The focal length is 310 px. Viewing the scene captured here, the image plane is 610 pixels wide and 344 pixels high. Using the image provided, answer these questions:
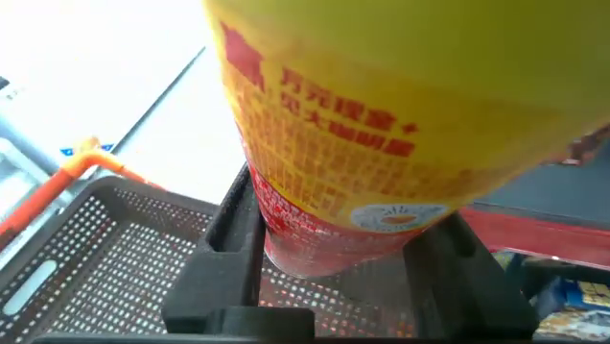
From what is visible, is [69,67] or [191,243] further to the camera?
[69,67]

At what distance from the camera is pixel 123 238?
1.605 feet

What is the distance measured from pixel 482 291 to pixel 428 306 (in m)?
0.015

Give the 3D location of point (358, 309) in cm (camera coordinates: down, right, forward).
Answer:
(17.0, 6.6, 38.6)

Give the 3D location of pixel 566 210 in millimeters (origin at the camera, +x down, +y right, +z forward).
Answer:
(39, 263, 315)

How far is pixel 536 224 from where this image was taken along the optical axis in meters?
0.306

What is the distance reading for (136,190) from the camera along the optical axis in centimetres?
44.8

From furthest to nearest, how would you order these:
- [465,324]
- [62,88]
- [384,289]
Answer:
[62,88] → [384,289] → [465,324]

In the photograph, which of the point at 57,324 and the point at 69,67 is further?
the point at 69,67

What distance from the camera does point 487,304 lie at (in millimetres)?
66

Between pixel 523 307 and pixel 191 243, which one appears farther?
pixel 191 243

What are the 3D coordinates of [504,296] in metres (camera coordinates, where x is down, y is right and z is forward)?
(0.027, 0.043, 0.067)

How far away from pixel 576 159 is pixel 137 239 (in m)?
0.581

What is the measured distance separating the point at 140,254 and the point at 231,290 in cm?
47.5

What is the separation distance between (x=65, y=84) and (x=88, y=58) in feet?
0.596

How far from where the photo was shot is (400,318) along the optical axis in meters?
0.374

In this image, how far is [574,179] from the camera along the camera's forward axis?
0.342m

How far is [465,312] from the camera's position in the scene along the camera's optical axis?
6.4cm

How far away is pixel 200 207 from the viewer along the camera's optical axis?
0.423 metres

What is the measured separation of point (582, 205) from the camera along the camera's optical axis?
318 mm

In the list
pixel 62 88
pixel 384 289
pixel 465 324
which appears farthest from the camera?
pixel 62 88

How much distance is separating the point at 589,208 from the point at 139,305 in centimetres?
54.4

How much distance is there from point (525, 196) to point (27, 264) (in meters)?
0.610
